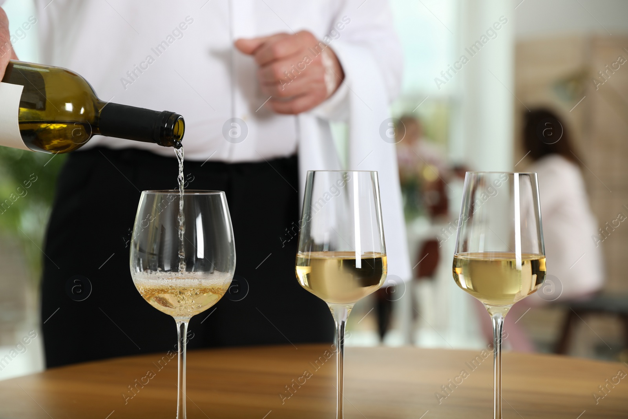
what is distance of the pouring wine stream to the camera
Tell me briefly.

In this image, the depth of the pouring wine stream is roughly 0.95m.

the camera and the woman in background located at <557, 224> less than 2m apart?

Nope

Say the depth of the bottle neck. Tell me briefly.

The distance between the lens and the bottle neck is 0.98m.

